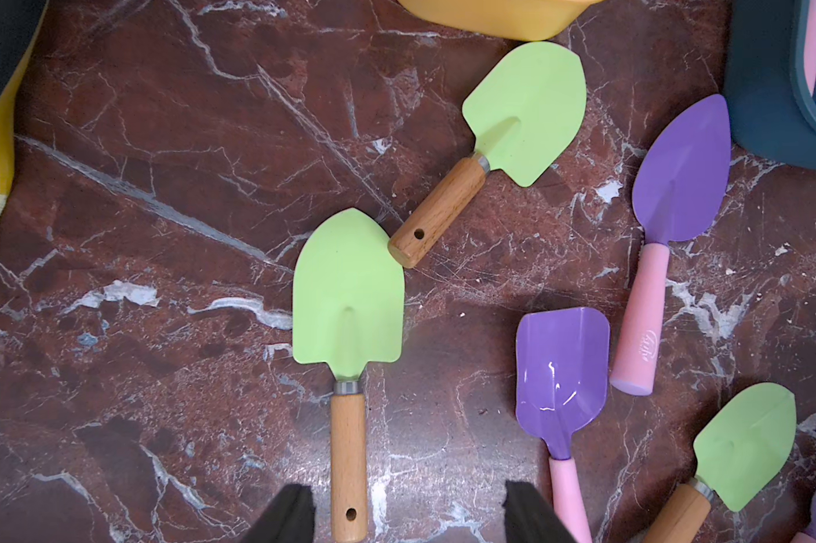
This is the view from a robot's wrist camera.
- After rotating the frame by 180°, which direction from the light-green pointed-blade shovel at pixel (349, 281), right or left, would you look to find the small purple plastic shovel at pixel (685, 167)?
- left
- Which side edge of the image does the light-green pointed-blade shovel at pixel (349, 281) fail to be nearer to than the small purple plastic shovel at pixel (685, 167), left or right?
- right
- Would the light-green pointed-blade shovel at pixel (349, 281) have a bigger row number than the small purple plastic shovel at pixel (685, 167) in an image array where row 0 is the top?
- yes
